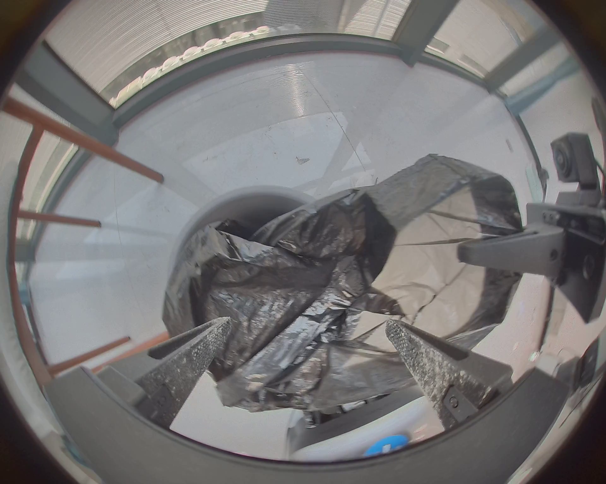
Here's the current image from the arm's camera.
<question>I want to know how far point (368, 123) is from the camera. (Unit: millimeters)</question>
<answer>417 millimeters</answer>
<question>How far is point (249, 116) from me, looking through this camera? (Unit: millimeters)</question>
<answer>389 millimeters</answer>
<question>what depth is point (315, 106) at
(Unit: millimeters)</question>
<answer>405 millimeters</answer>
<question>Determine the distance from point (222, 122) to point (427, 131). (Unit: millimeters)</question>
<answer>701 millimeters</answer>
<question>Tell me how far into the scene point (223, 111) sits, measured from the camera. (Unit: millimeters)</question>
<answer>383 millimeters</answer>
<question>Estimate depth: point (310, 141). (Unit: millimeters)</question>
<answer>401 millimeters</answer>
